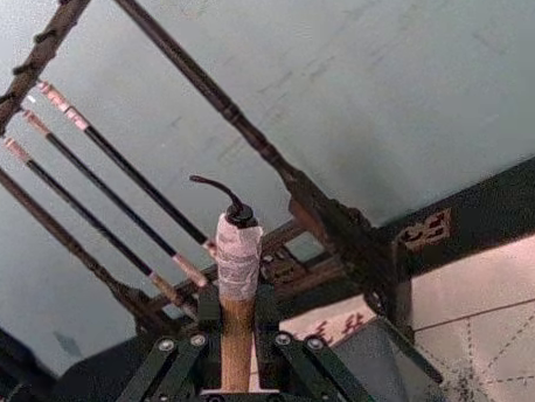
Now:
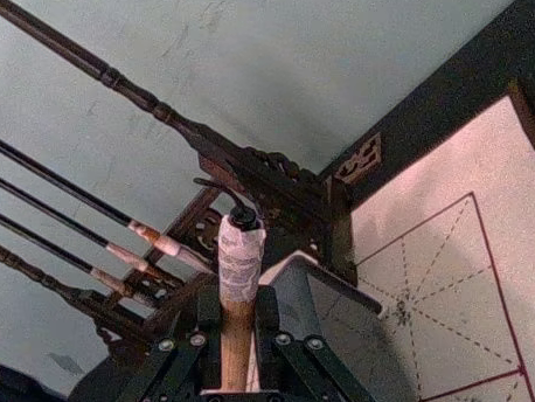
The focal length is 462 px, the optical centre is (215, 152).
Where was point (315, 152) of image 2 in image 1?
[379, 210]
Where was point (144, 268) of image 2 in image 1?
[202, 283]
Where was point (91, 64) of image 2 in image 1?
[216, 96]
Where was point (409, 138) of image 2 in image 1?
[482, 223]
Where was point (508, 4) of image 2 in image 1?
out of view
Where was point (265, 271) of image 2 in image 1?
[309, 311]
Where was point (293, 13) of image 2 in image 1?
[396, 83]
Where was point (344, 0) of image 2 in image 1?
[447, 83]
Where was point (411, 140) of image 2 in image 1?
[484, 226]
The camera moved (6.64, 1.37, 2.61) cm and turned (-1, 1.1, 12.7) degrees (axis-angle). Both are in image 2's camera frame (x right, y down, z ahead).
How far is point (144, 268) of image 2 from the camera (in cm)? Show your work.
Match in image 1: (202, 283)
Lens distortion: small
With the camera's turn undone = (202, 283) rotated by (1, -1.1, -12.7) degrees = (221, 275)
Parallax in x = 221 - 144 = 77 px
Pixels from centre = 221 - 215 = 6 px
Depth = (focal length · move right - pixels from centre · move ahead) / parallax = (462 · 6.64 - 6 · 2.61) / 77 = (3067.68 - 15.66) / 77 = 3052.02 / 77 = 39.6 cm
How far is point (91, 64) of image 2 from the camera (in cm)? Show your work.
Match in image 1: (216, 96)
Lens distortion: small
With the camera's turn undone = (216, 96) rotated by (1, -1.1, -12.7) degrees = (194, 90)
Parallax in x = 194 - 91 = 103 px
Pixels from centre = 194 - 215 = -21 px
Depth = (focal length · move right - pixels from centre · move ahead) / parallax = (462 · 6.64 - (-21) · 2.61) / 103 = (3067.68 - (-54.81)) / 103 = 3122.49 / 103 = 30.3 cm
